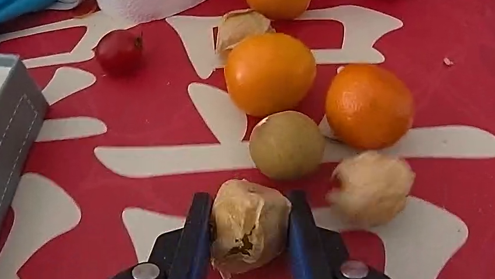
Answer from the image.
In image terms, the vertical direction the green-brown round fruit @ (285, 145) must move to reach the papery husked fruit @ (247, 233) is down.
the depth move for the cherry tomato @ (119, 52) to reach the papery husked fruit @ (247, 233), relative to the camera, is closer
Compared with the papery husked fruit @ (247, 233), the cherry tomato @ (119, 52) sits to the left in the photo.
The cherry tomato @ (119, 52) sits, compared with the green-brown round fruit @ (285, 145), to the left in the photo.
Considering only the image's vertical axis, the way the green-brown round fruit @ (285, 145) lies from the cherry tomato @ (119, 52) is down.
